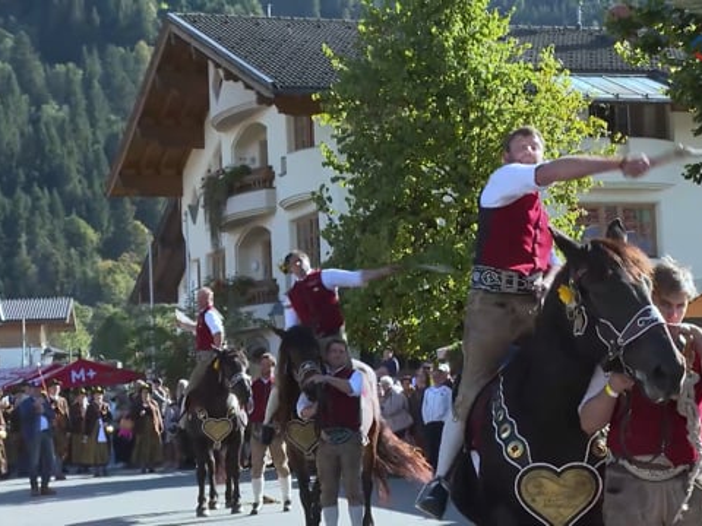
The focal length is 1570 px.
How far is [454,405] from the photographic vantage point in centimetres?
872

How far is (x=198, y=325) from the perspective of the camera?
1967cm

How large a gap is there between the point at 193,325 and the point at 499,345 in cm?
1111

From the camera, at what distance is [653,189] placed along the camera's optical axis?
40.8 meters

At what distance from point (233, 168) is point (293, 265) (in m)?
31.3

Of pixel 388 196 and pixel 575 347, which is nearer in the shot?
pixel 575 347

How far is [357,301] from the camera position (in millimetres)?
29569

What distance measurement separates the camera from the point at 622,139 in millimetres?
32956

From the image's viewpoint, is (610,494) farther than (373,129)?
No

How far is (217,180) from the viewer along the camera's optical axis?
45.8m

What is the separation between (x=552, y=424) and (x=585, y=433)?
0.60ft

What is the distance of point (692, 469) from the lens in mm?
7126

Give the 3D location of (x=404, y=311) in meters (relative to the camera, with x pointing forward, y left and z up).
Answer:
(29.08, -0.99, -0.91)

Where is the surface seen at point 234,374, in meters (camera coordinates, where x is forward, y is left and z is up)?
(20.23, 1.49, -1.44)

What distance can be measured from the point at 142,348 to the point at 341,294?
41.4 feet

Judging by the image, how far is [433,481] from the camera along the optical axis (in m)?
9.00

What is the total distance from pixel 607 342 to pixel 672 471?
66cm

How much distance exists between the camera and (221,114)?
45582 millimetres

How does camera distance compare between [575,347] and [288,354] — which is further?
[288,354]

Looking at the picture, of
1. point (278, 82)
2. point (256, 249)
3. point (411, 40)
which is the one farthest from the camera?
point (256, 249)

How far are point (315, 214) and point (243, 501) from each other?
19.4m

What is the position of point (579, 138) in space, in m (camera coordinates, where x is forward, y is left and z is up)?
(29.85, -4.36, 2.38)

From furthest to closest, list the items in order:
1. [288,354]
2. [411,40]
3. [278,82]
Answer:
1. [278,82]
2. [411,40]
3. [288,354]
